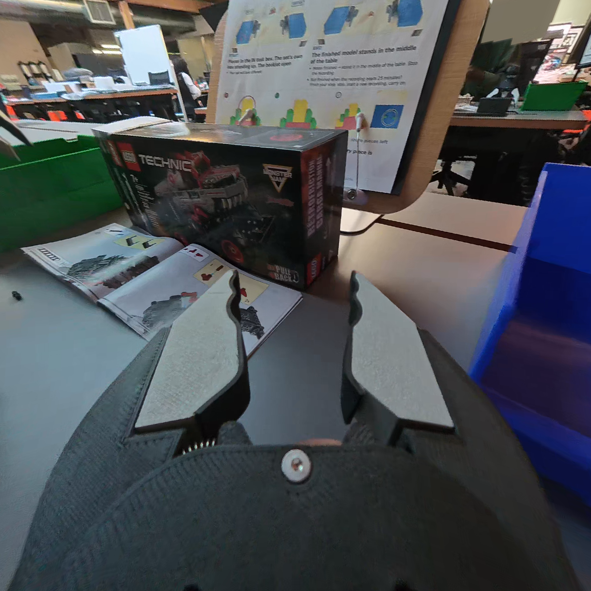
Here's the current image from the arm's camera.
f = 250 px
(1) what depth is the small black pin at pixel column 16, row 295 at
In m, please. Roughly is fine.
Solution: 0.29
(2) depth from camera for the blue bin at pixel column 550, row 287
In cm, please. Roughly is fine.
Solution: 27
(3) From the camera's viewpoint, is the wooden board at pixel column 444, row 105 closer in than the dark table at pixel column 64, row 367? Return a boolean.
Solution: False
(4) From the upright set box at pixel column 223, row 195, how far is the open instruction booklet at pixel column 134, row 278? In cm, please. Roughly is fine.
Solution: 15
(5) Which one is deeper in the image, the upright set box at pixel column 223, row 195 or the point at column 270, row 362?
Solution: upright set box at pixel column 223, row 195
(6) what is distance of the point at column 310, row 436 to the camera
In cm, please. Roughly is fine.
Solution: 17
